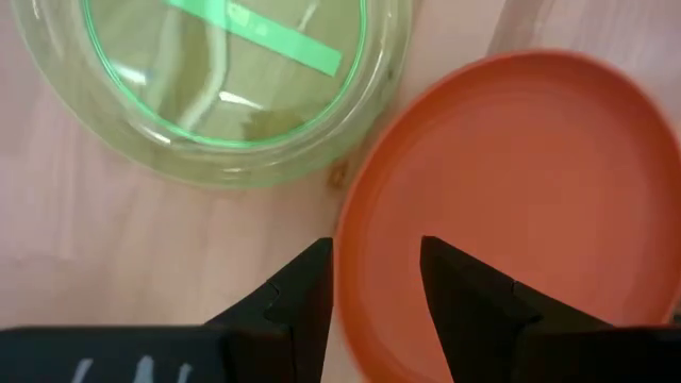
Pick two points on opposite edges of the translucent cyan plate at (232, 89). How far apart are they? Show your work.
Real span ≈ 14.9 cm
Opposite edges: (59, 93), (392, 93)
Span in pixels = 392 − 59 = 333 px
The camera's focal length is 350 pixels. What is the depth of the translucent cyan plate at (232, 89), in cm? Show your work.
Distance from the camera = focal length × real span ÷ span in pixels = 350 × 14.9 ÷ 333 = 15.7 cm
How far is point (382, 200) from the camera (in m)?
0.18
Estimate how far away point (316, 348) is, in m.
0.09
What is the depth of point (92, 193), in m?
0.15
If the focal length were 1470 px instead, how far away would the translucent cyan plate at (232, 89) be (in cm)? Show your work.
Distance from the camera = focal length × real span ÷ span in pixels = 1470 × 14.9 ÷ 333 = 65.8 cm
